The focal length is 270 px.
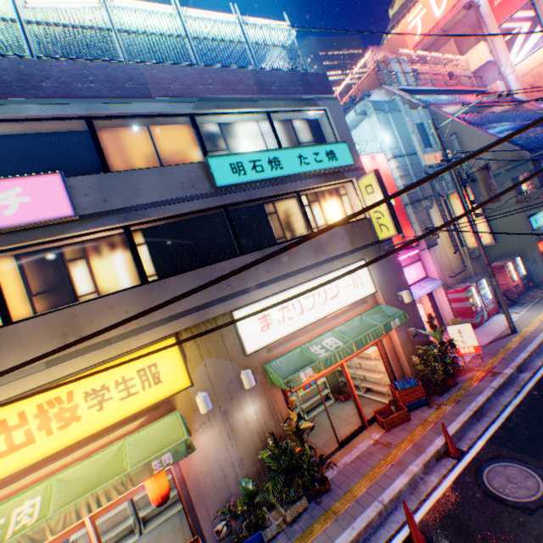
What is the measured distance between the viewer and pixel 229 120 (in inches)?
365

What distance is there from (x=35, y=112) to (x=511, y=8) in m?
43.6

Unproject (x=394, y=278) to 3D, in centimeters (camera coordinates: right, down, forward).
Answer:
(472, 28, 1046)

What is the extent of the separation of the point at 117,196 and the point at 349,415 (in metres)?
10.6

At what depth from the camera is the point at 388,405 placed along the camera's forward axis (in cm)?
934

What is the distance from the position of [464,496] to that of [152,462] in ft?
22.4

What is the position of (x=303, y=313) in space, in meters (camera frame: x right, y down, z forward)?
(1.01, 1.34, 8.64)

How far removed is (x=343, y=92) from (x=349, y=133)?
65.4 metres

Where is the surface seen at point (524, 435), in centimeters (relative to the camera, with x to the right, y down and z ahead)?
(651, 422, 698)

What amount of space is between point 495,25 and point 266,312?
43235 millimetres

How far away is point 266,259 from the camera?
195cm

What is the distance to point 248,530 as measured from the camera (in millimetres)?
6562

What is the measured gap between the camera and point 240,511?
6.43 meters

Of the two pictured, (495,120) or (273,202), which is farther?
(495,120)

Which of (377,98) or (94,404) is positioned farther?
(377,98)

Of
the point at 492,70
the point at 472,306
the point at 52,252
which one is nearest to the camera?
the point at 52,252

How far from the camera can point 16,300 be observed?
6.17 metres

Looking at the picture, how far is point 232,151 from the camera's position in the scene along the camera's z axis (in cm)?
921

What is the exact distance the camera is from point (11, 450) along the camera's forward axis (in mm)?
5340

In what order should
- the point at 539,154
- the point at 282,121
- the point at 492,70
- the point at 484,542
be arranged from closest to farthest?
1. the point at 484,542
2. the point at 282,121
3. the point at 539,154
4. the point at 492,70

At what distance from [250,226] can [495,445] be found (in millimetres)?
9040

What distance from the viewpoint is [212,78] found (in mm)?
8656

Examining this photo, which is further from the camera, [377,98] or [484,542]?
[377,98]
